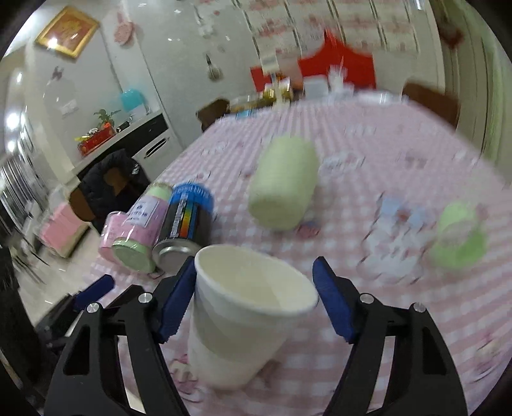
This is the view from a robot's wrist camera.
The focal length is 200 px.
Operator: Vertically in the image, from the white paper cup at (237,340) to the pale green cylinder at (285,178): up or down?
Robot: Up.
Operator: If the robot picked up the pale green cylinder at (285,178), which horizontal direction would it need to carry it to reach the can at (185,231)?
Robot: Left.
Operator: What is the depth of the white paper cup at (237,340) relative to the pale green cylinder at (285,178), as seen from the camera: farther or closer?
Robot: Closer.
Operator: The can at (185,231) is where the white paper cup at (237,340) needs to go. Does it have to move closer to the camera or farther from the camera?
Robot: Farther.
